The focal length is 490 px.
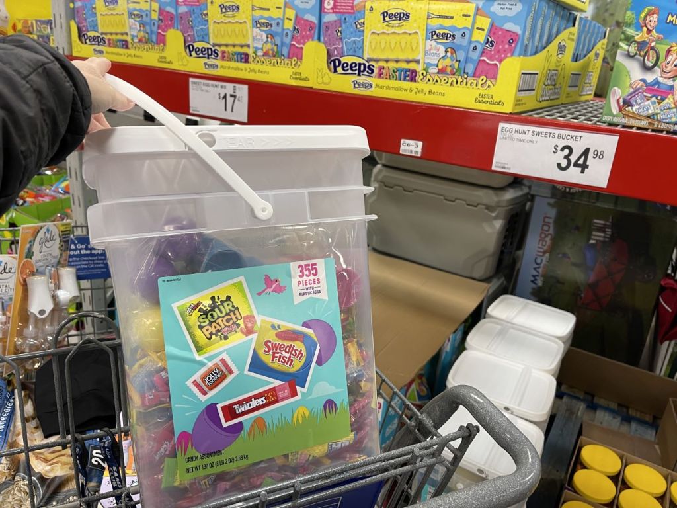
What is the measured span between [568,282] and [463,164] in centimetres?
90

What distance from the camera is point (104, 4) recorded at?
1.10 metres

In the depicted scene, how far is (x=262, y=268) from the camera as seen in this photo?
0.49 metres

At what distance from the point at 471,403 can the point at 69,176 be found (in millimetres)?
1071

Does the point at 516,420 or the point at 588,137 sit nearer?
the point at 588,137

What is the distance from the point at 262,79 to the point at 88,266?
1.52 ft

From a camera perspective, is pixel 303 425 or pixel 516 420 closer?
pixel 303 425

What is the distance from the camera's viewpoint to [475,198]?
51.3 inches

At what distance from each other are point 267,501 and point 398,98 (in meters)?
0.63

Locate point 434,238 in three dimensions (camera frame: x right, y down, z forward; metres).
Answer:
(0.27, -0.04, 1.41)

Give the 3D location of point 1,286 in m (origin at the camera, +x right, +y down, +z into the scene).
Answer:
(-0.53, 0.05, 0.77)

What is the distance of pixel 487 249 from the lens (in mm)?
1328

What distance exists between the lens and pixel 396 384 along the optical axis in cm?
95

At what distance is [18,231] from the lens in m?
0.97

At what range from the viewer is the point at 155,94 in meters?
1.08

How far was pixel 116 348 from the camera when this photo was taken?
0.66m

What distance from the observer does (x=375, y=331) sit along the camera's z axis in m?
1.14

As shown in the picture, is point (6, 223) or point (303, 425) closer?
point (303, 425)

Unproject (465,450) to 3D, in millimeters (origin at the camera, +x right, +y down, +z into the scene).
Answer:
(119, 185, 464)

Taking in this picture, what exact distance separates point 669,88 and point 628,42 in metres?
0.08

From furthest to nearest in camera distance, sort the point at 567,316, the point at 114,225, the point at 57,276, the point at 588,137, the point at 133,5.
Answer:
the point at 567,316, the point at 133,5, the point at 57,276, the point at 588,137, the point at 114,225

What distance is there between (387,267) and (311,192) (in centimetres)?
94

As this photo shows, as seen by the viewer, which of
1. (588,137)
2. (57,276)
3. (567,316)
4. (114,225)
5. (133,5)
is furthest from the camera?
(567,316)
